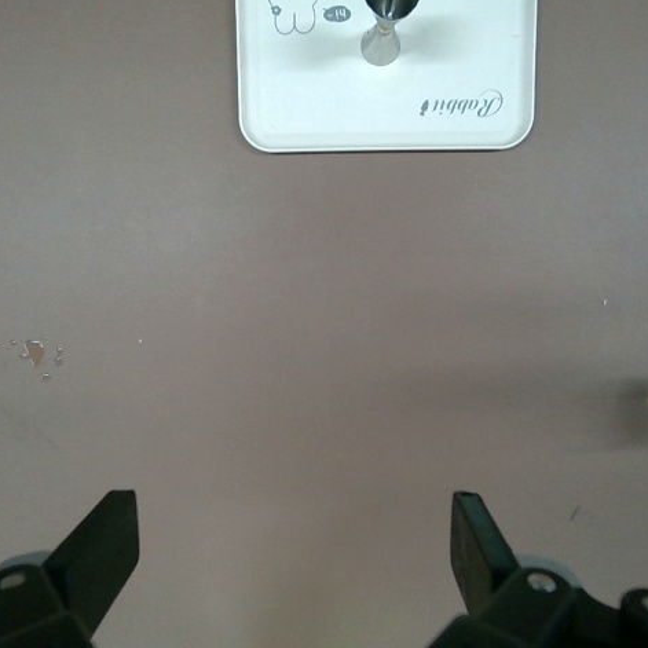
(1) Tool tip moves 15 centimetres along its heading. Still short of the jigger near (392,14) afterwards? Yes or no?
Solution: yes
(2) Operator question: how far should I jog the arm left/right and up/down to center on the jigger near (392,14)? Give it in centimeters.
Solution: right: 6.5, up: 30.0
